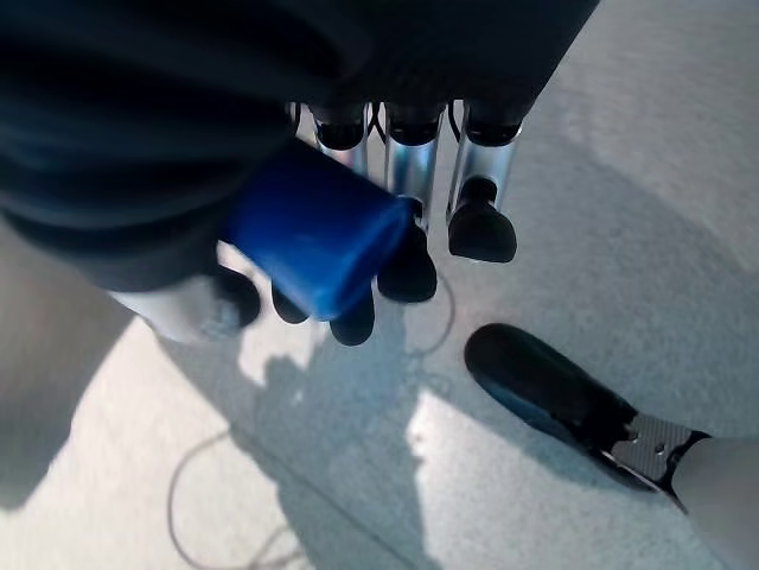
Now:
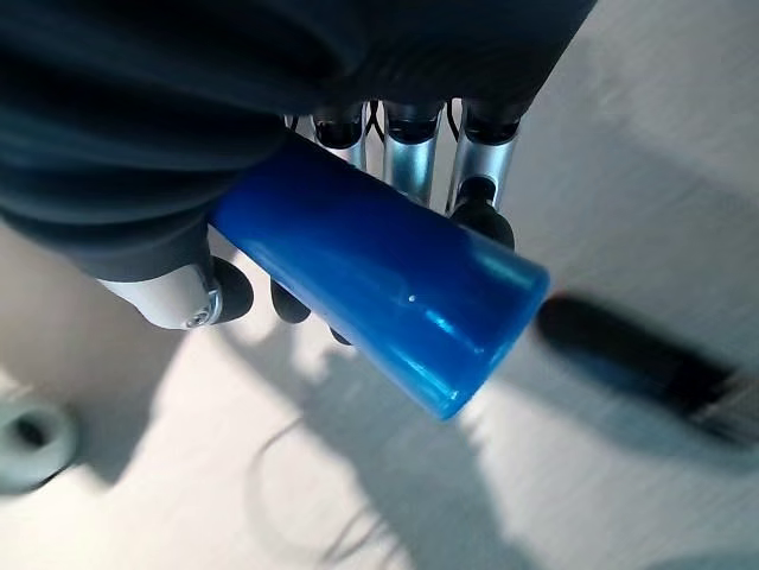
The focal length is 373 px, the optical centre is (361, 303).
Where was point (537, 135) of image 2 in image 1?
hidden
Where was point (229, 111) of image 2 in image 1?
on the gripper
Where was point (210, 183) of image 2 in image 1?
on the gripper
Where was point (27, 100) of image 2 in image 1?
on the gripper
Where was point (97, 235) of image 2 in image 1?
on the gripper
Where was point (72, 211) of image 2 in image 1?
on the gripper
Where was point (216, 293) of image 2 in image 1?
on the gripper
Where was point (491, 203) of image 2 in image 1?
on the gripper
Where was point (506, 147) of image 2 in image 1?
on the gripper
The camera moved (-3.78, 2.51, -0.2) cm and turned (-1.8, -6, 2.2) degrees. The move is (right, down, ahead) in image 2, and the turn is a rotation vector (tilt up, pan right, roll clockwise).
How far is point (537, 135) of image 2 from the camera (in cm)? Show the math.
Same point in image 1: hidden, so can't triangulate
Estimated depth ≈ 40.5 cm
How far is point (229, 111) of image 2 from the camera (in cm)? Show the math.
Same point in image 1: it moves with the camera, so can't triangulate
Estimated depth ≈ 6.1 cm
